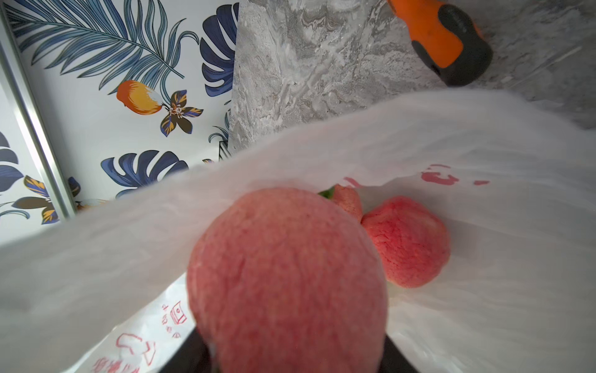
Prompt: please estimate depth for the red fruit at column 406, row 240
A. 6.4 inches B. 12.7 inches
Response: A

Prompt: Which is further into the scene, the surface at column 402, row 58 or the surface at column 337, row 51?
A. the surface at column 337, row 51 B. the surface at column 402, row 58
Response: A

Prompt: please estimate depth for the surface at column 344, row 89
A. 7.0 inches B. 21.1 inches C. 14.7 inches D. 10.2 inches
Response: D

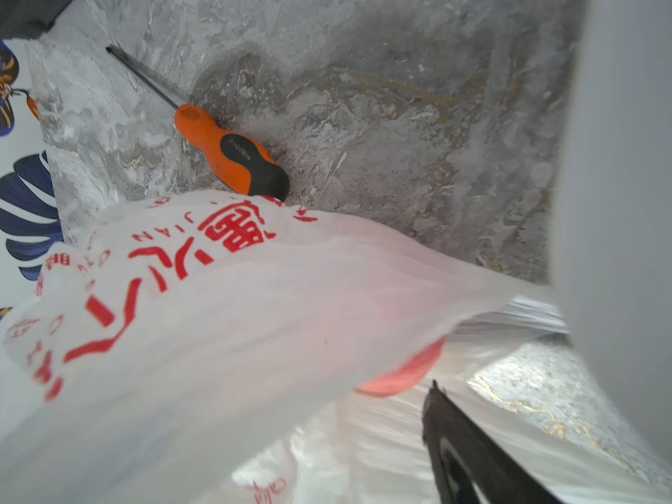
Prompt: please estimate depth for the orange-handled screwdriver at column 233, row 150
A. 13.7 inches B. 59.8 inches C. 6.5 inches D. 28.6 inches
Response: C

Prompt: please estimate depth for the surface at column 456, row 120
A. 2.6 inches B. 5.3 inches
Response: B

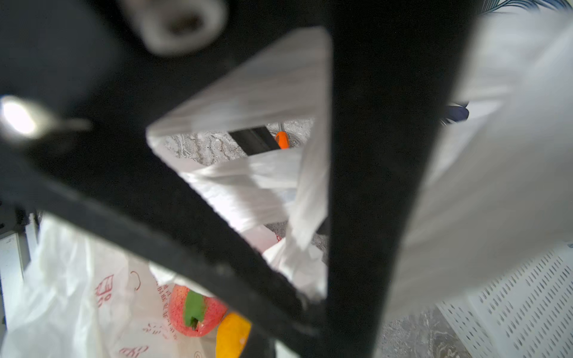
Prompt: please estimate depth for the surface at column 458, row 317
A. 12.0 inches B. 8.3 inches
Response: A

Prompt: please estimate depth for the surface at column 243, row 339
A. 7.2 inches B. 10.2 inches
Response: A

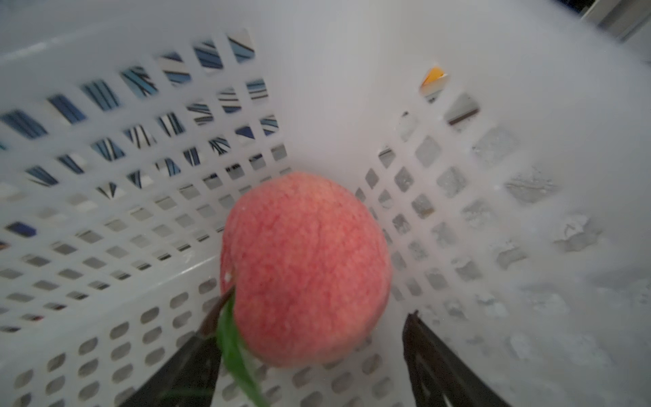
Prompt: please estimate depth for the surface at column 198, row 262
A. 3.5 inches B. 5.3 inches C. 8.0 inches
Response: B

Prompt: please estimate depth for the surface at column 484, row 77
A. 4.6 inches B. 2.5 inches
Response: B

